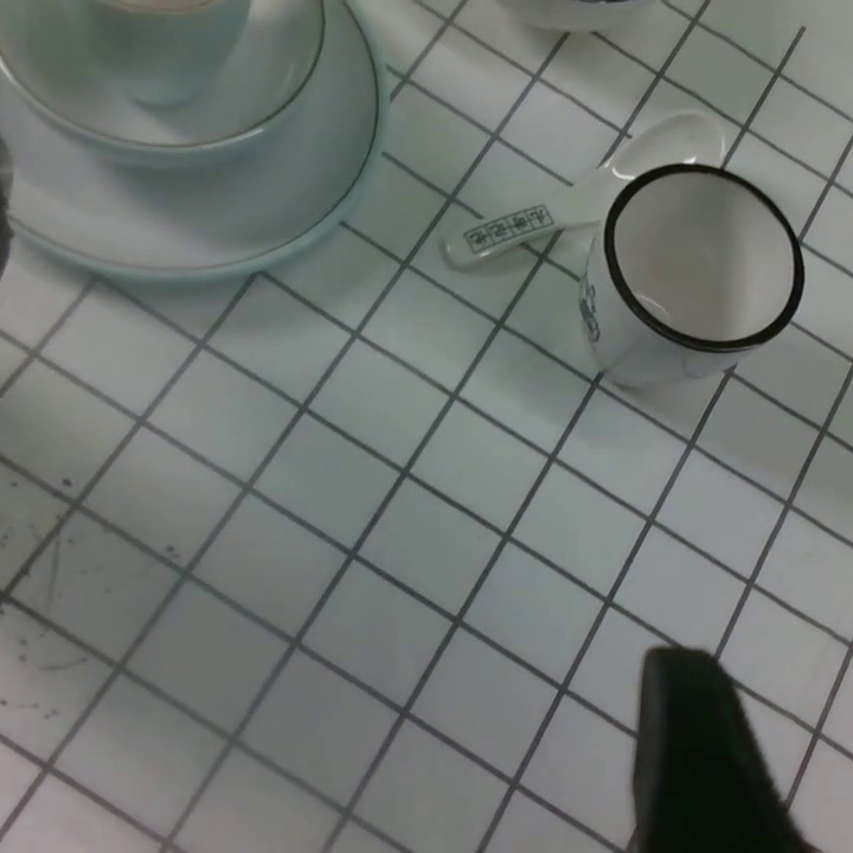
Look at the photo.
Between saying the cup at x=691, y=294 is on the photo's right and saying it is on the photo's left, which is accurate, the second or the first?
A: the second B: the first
B
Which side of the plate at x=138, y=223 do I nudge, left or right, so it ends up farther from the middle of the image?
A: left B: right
B
